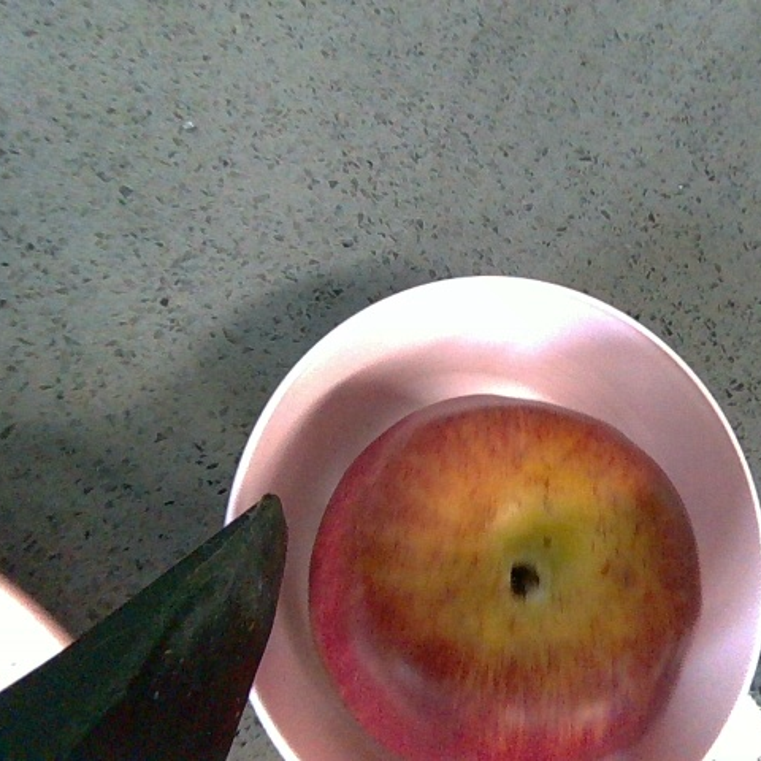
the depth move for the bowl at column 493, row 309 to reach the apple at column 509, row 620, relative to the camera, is closer
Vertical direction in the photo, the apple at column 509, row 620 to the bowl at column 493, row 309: up.
